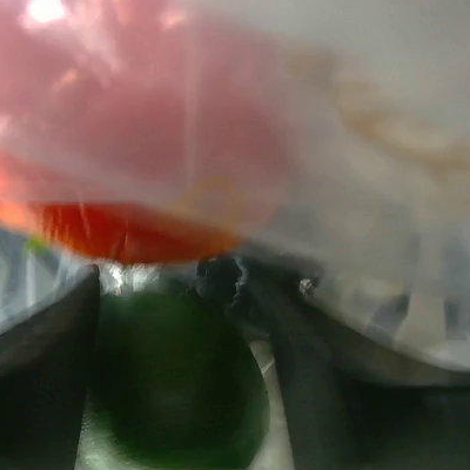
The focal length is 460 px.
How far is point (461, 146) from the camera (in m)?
0.10
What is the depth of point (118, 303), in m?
0.13
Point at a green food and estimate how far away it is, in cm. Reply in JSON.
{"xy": [178, 398], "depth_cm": 11.1}
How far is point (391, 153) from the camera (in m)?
0.11
